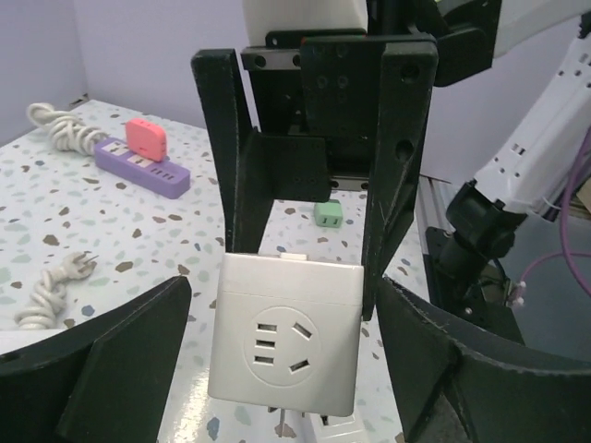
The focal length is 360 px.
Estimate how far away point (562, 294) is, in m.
0.57
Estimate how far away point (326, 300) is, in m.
0.14
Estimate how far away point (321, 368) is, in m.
0.14
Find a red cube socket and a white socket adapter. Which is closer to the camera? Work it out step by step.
Red cube socket: pixel (146, 137), depth ≈ 55.2 cm
White socket adapter: pixel (286, 350), depth ≈ 13.8 cm
Compare the depths: 13.8 < 55.2
Closer to the camera: white socket adapter
